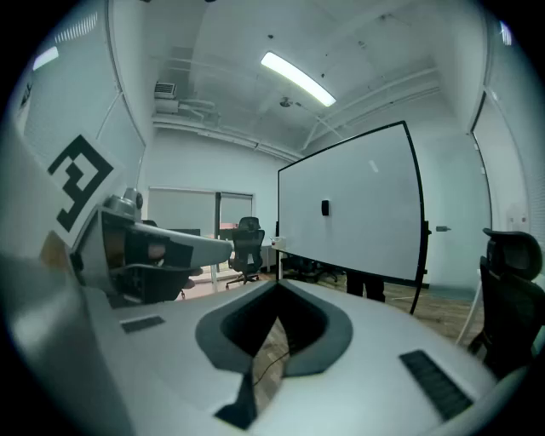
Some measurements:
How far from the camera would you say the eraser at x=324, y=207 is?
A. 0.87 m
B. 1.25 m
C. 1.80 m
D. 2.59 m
A
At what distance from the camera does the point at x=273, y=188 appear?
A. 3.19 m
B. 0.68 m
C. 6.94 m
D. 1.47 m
A
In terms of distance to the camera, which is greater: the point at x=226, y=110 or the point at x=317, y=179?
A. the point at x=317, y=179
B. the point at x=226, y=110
B
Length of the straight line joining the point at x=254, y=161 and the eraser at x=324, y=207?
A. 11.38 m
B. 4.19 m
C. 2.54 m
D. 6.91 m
C
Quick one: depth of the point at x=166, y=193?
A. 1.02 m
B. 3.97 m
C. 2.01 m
C
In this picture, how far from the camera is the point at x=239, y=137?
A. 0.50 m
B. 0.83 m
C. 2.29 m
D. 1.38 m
C
